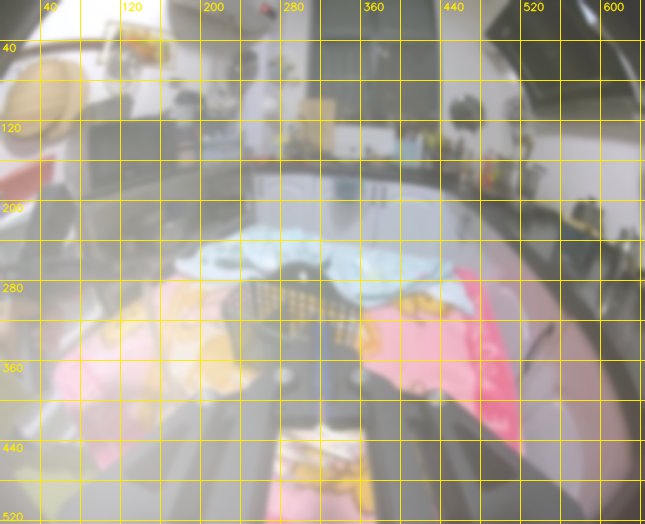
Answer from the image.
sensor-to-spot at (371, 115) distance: 1731 millimeters
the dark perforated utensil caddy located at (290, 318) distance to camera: 364 millimeters
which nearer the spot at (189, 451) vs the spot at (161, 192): the spot at (189, 451)
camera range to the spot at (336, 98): 1813 millimeters
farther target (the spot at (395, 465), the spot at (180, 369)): the spot at (180, 369)
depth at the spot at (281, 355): 324 millimeters
